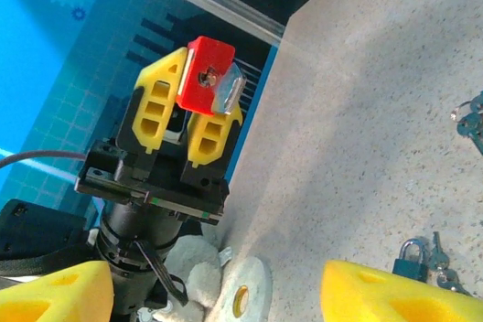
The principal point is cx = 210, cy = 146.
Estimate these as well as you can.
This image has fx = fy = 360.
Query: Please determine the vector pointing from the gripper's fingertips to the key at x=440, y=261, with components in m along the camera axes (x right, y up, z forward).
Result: (0.160, -0.046, 0.156)
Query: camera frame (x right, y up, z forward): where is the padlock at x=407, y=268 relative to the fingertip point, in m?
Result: (0.145, -0.056, 0.170)
